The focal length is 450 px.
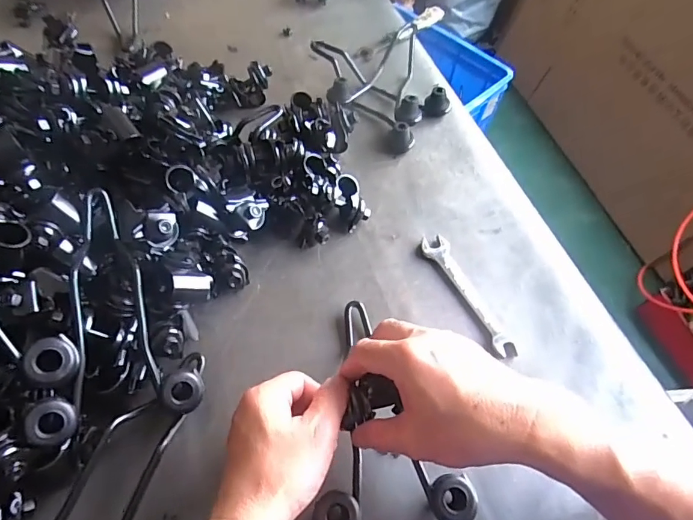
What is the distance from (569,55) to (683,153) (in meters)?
0.54

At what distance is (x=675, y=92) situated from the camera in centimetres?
129.2

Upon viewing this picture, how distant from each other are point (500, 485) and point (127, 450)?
299 mm

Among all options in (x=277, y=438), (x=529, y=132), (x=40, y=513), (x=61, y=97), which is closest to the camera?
(x=277, y=438)

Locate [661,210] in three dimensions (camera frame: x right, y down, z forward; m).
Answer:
(0.933, -0.147, 1.347)

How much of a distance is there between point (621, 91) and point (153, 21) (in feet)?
4.56

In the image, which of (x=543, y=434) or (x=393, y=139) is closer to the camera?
(x=543, y=434)

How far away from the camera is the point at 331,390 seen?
32.3cm

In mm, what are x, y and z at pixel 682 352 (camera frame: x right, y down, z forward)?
(899, 249, 1216)

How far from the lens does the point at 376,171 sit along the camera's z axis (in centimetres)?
53.5

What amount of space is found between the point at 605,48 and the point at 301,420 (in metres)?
1.65

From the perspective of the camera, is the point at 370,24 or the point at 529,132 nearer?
the point at 370,24

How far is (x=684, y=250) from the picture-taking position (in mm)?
1300

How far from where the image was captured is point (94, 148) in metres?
0.39

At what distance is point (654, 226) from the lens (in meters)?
1.38

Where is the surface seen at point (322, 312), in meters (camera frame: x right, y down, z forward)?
(-0.023, 0.050, 0.437)

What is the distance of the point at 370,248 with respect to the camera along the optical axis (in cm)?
48.4

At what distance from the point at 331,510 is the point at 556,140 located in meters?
1.71

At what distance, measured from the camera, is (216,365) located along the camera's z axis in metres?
0.40

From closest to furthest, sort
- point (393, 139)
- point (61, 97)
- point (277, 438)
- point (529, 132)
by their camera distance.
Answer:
1. point (277, 438)
2. point (61, 97)
3. point (393, 139)
4. point (529, 132)

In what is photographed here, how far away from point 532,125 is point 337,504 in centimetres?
171.3

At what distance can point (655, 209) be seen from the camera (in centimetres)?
136.5

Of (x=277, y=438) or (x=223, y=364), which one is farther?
(x=223, y=364)
